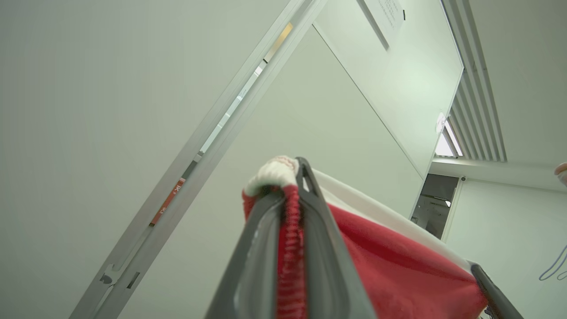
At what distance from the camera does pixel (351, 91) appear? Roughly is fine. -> Approx. 70 cm.
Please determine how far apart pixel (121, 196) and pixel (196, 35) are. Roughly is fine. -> Approx. 35 cm.
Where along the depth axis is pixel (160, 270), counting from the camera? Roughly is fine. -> Approx. 44 cm.
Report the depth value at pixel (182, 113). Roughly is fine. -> Approx. 44 cm.
